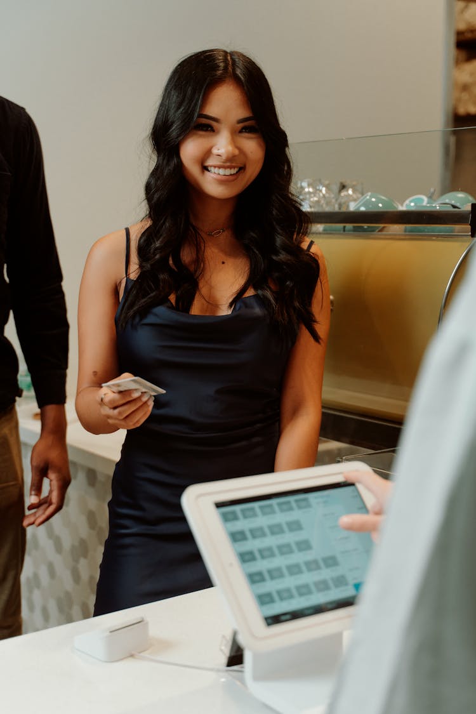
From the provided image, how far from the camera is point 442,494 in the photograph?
0.95 ft

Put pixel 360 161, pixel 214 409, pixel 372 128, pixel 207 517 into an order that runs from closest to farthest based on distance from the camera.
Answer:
1. pixel 207 517
2. pixel 214 409
3. pixel 360 161
4. pixel 372 128

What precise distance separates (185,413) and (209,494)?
2.61 ft

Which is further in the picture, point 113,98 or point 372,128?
point 372,128

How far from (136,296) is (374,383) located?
2.15 ft

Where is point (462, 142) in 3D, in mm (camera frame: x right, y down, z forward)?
(496, -473, 1722)

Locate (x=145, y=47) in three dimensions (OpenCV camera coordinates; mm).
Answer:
(-340, -1138, 2875)

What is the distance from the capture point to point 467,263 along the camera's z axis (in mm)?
1625

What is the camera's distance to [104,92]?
284 centimetres

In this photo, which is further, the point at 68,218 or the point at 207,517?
the point at 68,218

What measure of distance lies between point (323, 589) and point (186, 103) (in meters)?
1.07

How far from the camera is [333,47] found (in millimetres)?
3346

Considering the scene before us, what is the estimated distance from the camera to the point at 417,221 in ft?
5.70

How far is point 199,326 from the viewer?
62.4 inches

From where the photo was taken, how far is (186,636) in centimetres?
104

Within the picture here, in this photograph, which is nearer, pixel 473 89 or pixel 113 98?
pixel 113 98

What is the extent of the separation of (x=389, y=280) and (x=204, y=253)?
0.45 m

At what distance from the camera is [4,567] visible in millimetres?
1658

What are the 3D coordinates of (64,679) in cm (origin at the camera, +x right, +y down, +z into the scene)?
(-21, 38, 93)

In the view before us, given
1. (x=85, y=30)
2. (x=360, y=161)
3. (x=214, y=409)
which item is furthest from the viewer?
(x=85, y=30)

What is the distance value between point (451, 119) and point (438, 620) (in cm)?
368

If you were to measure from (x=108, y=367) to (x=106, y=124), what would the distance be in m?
1.51

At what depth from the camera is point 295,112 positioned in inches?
129
